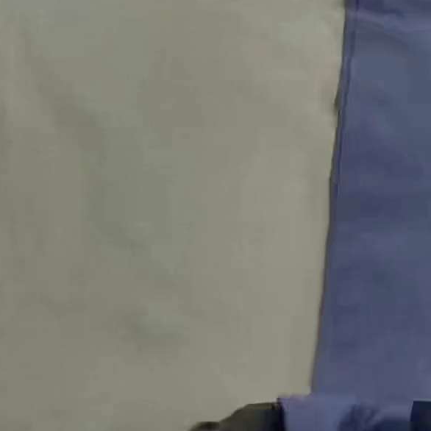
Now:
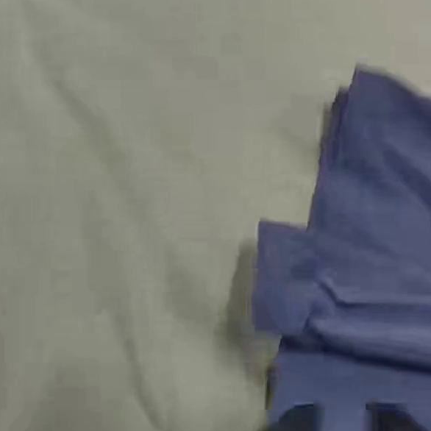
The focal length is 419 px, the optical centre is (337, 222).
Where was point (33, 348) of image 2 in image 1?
[139, 132]
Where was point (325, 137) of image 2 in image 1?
out of view
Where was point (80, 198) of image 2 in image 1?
[168, 53]
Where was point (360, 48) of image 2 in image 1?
out of view
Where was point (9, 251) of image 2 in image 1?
[112, 90]
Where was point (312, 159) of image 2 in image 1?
[346, 12]
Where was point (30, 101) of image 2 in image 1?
[108, 21]
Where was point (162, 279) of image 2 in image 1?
[244, 76]
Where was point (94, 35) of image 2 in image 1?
out of view
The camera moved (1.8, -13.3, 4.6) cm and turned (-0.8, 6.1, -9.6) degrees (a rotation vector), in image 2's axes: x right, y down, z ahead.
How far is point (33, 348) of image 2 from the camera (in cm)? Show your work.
In image 1: (139, 132)
Lens distortion: too large to triangulate
Estimated depth ≈ 15.7 cm
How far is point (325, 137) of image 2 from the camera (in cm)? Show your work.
In image 1: out of view, so can't triangulate
Estimated depth ≈ 27.0 cm
